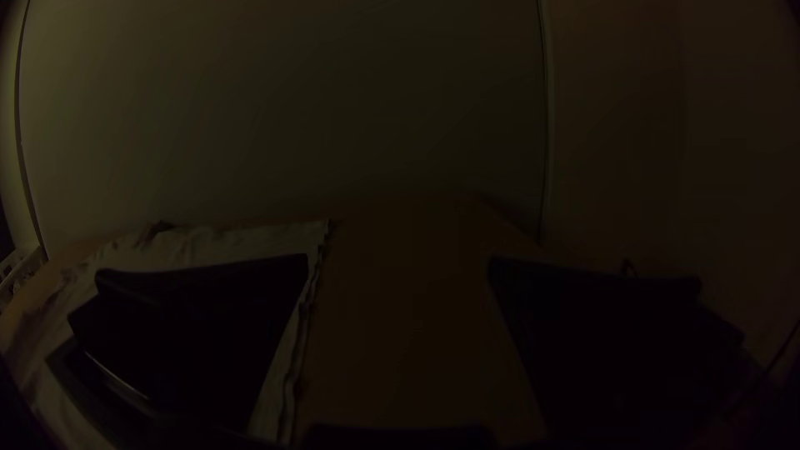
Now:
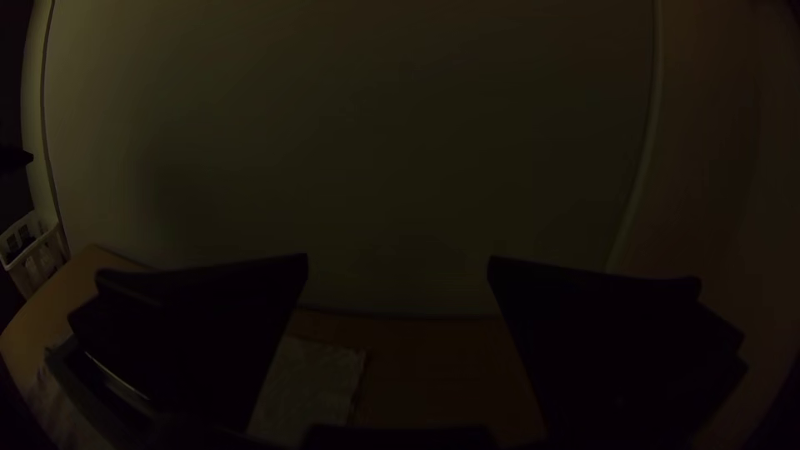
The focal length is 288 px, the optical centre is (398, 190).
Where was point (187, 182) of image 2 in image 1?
[160, 128]
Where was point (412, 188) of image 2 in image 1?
[345, 77]
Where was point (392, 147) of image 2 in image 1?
[323, 49]
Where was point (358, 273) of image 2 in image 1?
[314, 167]
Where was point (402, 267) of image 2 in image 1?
[351, 151]
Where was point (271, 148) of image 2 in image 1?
[230, 74]
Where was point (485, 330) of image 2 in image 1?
[442, 194]
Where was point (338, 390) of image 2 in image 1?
[306, 250]
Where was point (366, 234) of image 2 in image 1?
[314, 126]
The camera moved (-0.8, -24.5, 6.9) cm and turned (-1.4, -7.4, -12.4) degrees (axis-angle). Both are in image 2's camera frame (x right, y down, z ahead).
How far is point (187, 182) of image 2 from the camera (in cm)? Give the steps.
In image 1: (160, 128)
Lens distortion: too large to triangulate
Estimated depth ≈ 46.6 cm
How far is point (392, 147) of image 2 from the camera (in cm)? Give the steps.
In image 1: (323, 49)
Lens distortion: too large to triangulate
Estimated depth ≈ 44.4 cm
